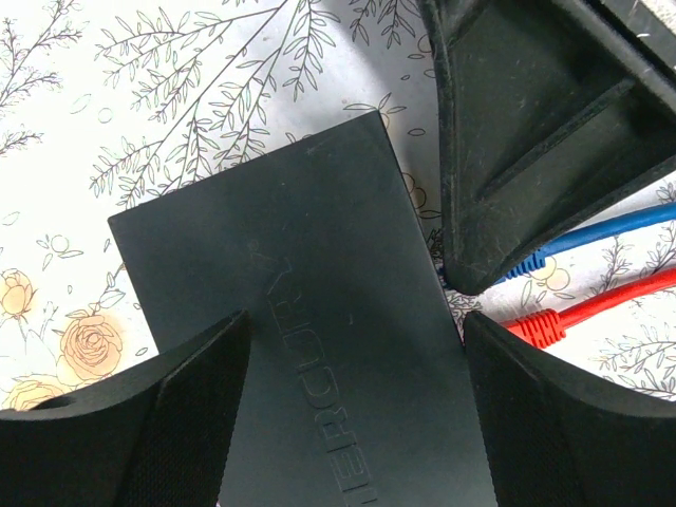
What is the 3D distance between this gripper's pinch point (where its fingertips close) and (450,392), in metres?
0.039

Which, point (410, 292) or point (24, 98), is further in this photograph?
point (24, 98)

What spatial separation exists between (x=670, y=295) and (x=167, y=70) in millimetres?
205

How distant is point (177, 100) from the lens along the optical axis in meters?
0.179

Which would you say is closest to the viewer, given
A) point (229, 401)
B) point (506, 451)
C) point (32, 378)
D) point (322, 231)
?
point (506, 451)

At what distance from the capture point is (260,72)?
17.3 cm

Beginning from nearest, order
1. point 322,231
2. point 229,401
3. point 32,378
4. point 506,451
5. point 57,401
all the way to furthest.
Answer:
point 57,401
point 506,451
point 229,401
point 322,231
point 32,378

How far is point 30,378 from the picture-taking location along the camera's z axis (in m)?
0.198

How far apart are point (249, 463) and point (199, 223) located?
0.084 metres

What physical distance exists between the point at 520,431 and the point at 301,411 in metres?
0.079

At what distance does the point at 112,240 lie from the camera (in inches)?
7.37

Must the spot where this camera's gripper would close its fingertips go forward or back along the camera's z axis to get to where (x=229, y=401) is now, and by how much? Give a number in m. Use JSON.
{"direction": "back", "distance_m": 0.023}

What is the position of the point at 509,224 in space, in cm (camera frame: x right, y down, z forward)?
(5.0, -0.8, 12.9)

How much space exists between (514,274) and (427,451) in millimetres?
69

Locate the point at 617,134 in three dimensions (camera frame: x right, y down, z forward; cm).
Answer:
(7.0, -3.0, 11.0)

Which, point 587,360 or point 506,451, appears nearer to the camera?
point 506,451

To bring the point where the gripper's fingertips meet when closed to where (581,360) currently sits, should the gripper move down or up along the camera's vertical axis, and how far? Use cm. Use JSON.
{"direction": "down", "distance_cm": 1.9}

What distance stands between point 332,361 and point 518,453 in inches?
2.69

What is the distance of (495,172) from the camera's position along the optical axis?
0.122m

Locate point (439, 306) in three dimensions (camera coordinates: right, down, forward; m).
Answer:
(0.033, 0.017, 0.143)

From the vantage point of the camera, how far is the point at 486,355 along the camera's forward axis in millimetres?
121

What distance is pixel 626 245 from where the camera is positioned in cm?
15.6

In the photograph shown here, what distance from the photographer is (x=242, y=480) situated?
6.25 inches

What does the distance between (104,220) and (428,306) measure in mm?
133

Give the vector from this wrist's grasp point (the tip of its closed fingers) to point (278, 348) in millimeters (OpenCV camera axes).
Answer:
(-27, 11, 4)

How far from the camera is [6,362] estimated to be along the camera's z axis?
19.9 cm

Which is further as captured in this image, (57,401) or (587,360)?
(587,360)
